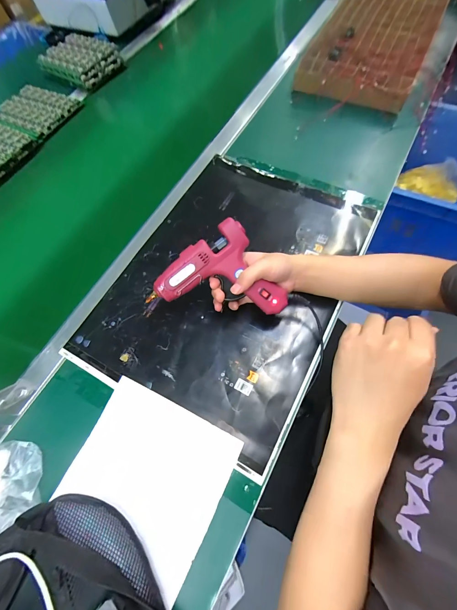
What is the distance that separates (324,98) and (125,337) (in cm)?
68.6

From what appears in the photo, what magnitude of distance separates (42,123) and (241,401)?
80.2 centimetres

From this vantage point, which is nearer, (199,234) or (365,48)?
(199,234)

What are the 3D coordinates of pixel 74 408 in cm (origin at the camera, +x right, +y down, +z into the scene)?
(-22.6, 15.2, 39.3)

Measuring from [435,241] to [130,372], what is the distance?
930 millimetres

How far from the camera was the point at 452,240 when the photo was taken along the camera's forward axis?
2.607 feet

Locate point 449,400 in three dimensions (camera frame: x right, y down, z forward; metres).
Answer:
(0.189, 0.082, 0.228)

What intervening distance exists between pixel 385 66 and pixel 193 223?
0.569m

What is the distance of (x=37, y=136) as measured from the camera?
64.3cm

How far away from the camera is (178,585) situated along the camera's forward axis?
11.99 inches

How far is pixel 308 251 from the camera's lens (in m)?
0.472

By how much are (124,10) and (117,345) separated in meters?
1.025

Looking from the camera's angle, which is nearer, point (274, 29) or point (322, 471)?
point (322, 471)

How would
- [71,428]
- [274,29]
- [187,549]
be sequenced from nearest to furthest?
[187,549] → [71,428] → [274,29]

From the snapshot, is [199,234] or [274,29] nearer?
[199,234]

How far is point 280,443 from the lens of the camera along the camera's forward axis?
0.361 metres

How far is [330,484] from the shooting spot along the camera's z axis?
0.829ft

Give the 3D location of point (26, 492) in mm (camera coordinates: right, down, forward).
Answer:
(-251, 233, 332)

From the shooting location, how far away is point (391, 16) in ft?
2.158

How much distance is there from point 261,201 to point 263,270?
24.3 cm

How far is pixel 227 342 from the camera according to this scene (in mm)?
417

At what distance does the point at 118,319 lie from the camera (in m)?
0.445

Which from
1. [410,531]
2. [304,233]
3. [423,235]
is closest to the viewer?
[410,531]
